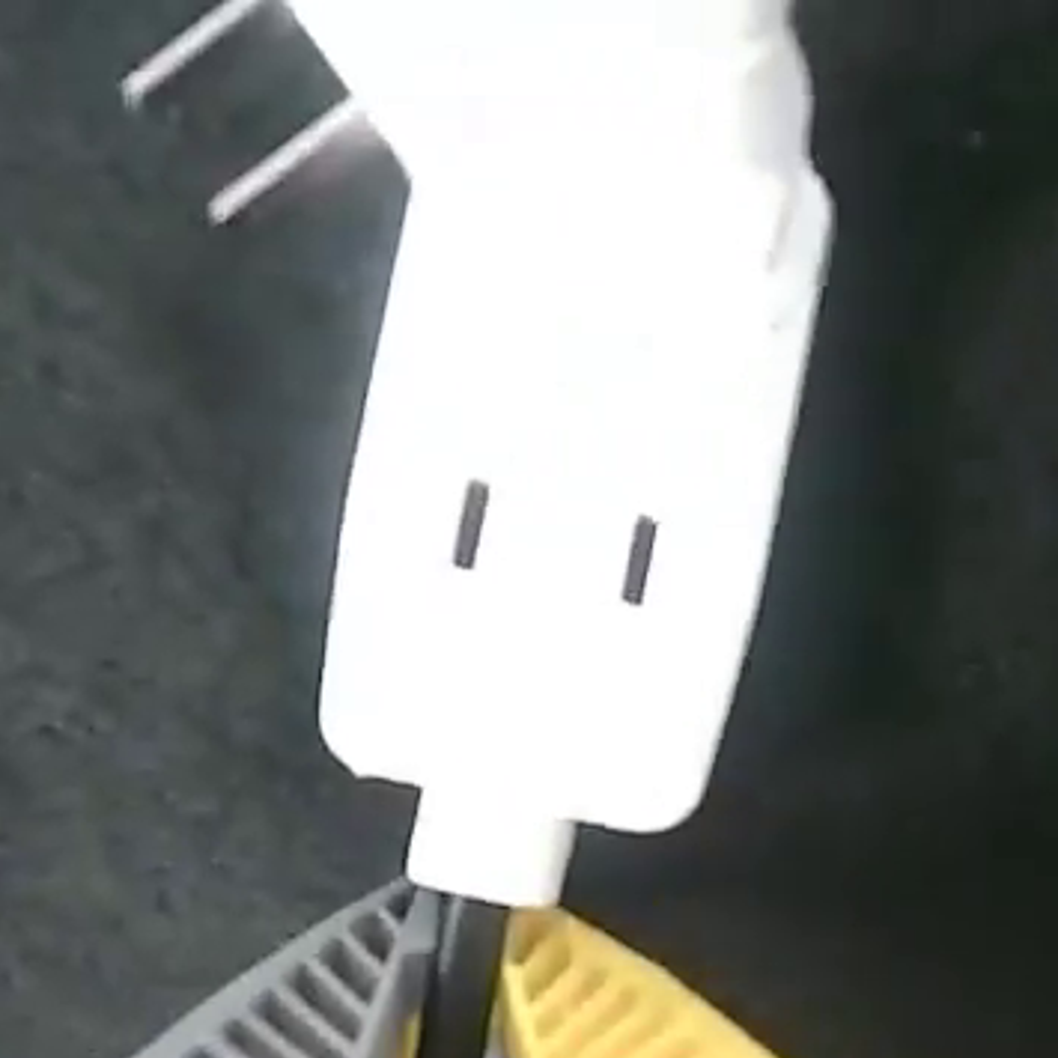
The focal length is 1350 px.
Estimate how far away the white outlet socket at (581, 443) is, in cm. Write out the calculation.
True size ≈ 3.2 cm
Edges: (356, 453), (791, 435)
Size in the image = √((791 - 356)² + (453 - 435)²) = 435 px
Distance = focal length × true size / size in the image = 1350 × 3.2 / 435 = 9.9 cm
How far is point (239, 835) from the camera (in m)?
0.14
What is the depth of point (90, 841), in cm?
13.9
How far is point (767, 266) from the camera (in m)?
0.10
